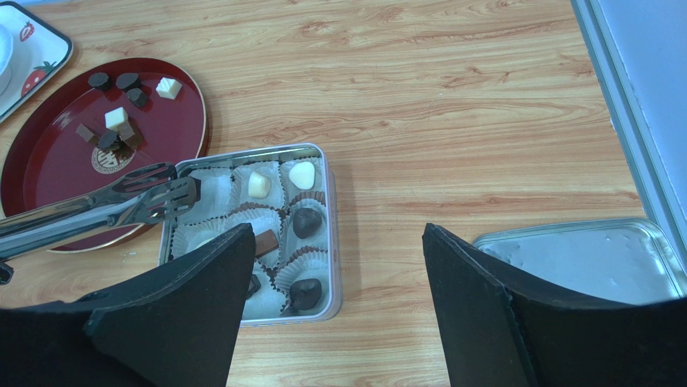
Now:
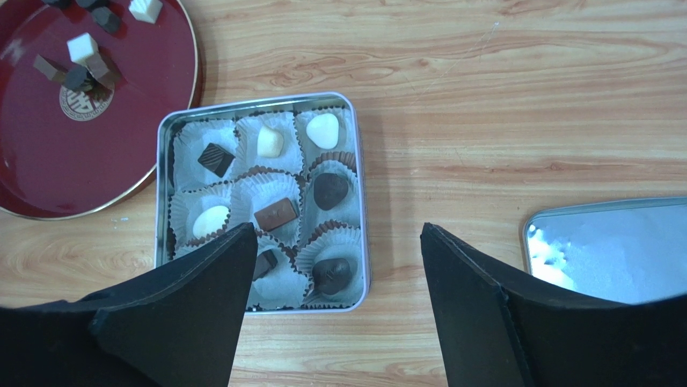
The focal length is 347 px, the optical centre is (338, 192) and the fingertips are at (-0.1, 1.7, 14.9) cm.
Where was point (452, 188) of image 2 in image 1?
[410, 220]
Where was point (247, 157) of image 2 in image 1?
[240, 198]
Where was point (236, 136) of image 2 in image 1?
[232, 180]
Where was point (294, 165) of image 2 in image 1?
[278, 203]
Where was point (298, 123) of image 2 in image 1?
[282, 170]
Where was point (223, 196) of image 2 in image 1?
[218, 230]
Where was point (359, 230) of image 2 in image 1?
[328, 253]
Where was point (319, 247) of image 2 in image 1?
[296, 271]
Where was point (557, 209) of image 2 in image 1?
[498, 234]
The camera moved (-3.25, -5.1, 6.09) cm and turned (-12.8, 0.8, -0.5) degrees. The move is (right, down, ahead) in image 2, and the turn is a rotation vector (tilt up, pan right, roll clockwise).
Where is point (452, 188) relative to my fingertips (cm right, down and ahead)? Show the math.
Same point in image 1: (410, 220)
Lens distortion: small
Without the rotation = (410, 220) rotated by (12.8, -0.8, 0.5) degrees = (406, 143)
Shift in x = 406 − 452 = -46 px
Pixels from centre = 406 − 338 = 68 px
Depth = (focal length × move right − pixels from centre × move ahead) / shift = (347 × (-3.25) − 68 × 6.09) / (-46) = (-1127.75 − 414.12) / (-46) = -1541.87 / (-46) = 33.5 cm
Right of the camera = (x − centre x) × depth / focal length = (452 − 338) × 33.5 / 347 = 11.0 cm
Down from the camera = (y − centre y) × depth / focal length = (188 − 192) × 33.5 / 347 = -0.4 cm
Offset = (right, down, depth) − fingertips = (11.0, -0.4, 33.5) − (-0.1, 1.7, 14.9) = (11.1, -2.1, 18.6) cm
If I closed now, would that point be between the fingertips? no
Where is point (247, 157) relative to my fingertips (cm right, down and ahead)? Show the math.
Same point in image 1: (240, 198)
Lens distortion: small
Without the rotation = (240, 198) rotated by (12.8, -0.8, 0.5) degrees = (233, 118)
Shift in y = 118 − 157 = -39 px
Pixels from centre = 118 − 192 = -74 px
Depth = (focal length × move down − pixels from centre × move ahead) / shift = (347 × (-5.1) − (-74) × 6.09) / (-39) = (-1769.7 − (-450.66)) / (-39) = -1319.04 / (-39) = 33.8 cm
Right of the camera = (x − centre x) × depth / focal length = (247 − 338) × 33.8 / 347 = -8.9 cm
Down from the camera = (y − centre y) × depth / focal length = (157 − 192) × 33.8 / 347 = -3.4 cm
Offset = (right, down, depth) − fingertips = (-8.9, -3.4, 33.8) − (-0.1, 1.7, 14.9) = (-8.8, -5.1, 18.9) cm
If I closed now, would that point be between the fingertips? no
